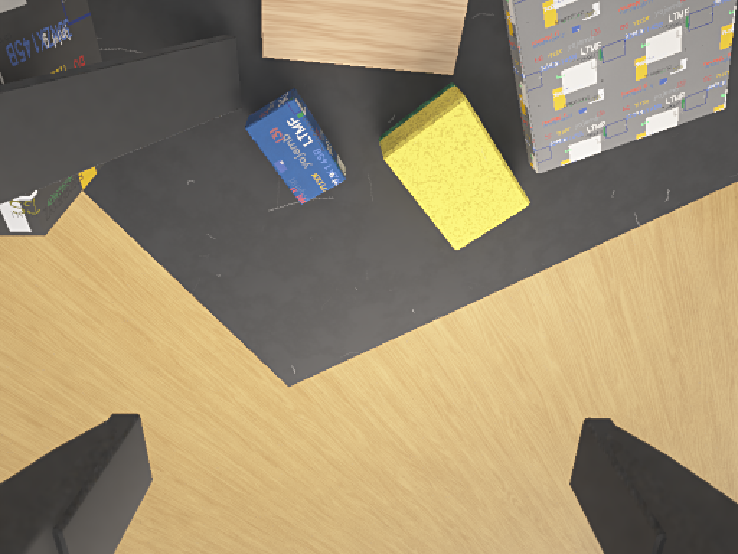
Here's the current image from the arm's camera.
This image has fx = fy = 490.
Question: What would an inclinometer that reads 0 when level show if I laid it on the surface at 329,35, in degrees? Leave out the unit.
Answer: 0

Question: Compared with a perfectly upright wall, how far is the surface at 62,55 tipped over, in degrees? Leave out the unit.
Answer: 0

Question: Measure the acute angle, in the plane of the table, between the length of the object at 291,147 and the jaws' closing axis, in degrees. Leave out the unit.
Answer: 60

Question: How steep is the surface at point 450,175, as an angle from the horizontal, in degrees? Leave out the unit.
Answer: 0

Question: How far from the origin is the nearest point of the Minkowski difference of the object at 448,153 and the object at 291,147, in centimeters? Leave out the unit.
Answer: 3

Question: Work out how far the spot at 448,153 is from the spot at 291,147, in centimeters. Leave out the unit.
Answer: 10

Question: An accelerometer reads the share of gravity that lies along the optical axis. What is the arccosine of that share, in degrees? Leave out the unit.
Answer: 37

